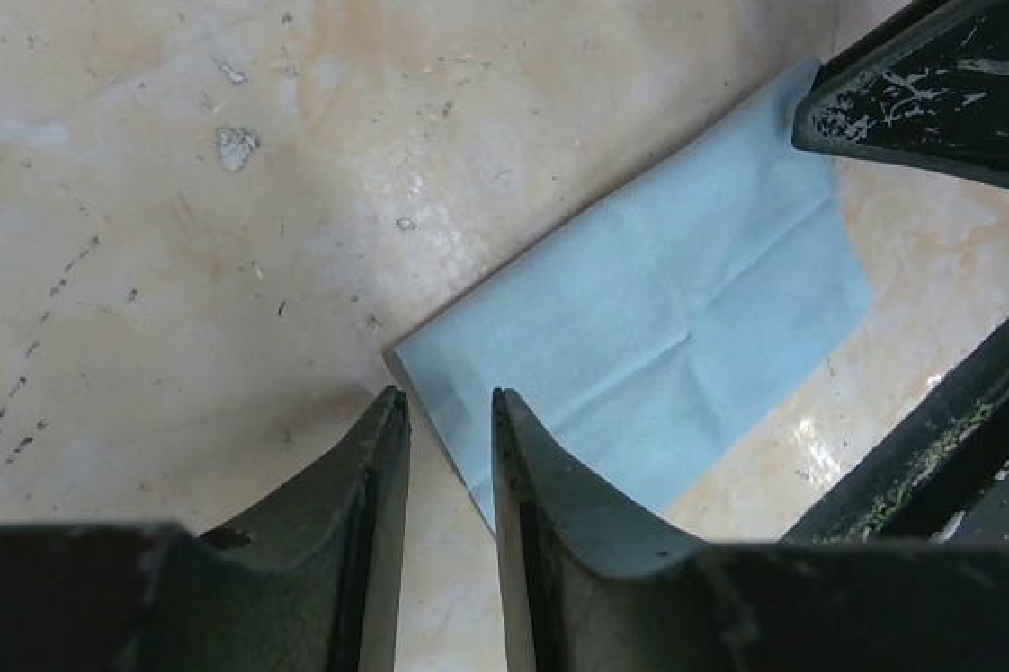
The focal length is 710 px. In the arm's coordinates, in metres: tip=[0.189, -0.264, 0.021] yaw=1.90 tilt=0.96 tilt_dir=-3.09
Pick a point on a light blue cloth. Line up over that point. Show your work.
Light blue cloth: pixel (666, 317)
Where the gripper would land: (436, 404)
Error right in the image ≈ 0.064 m
Error up in the image ≈ 0.020 m
Image right, in the arm's axes = (cos(yaw), sin(yaw)) = (cos(1.90), sin(1.90)) = (-0.323, 0.946)
Image up, in the arm's axes = (-sin(yaw), cos(yaw)) = (-0.946, -0.323)
Move = error right * image right + error up * image up = 0.064 * (-0.323, 0.946) + 0.020 * (-0.946, -0.323) = (-0.040, 0.054) m
Target = tip + move = (0.189, -0.264) + (-0.040, 0.054) = (0.149, -0.210) m
Distance to move = sqrt((-0.040)^2 + 0.054^2) = 0.067 m
Already lined up (within 0.02 m)? 0.067 >= 0.02, so no
